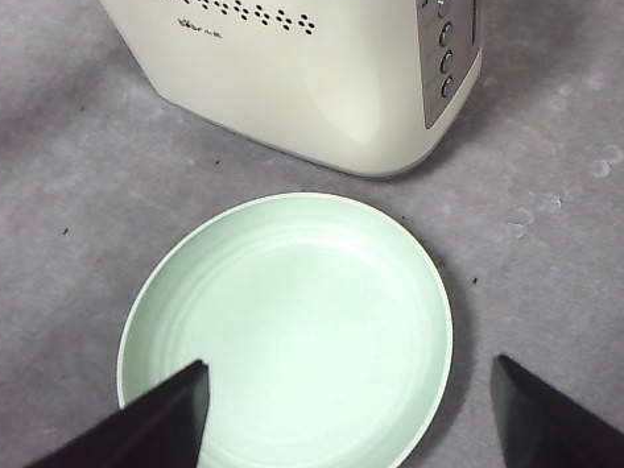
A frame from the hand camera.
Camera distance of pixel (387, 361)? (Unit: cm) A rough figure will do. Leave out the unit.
35
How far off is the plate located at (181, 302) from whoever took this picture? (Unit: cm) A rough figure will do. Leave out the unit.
39
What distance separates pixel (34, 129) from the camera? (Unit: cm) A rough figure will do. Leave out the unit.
52
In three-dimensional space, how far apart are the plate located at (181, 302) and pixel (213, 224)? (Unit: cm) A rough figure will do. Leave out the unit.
5
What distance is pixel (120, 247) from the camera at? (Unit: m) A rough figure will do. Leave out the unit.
0.44
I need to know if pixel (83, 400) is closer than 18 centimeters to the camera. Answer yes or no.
no
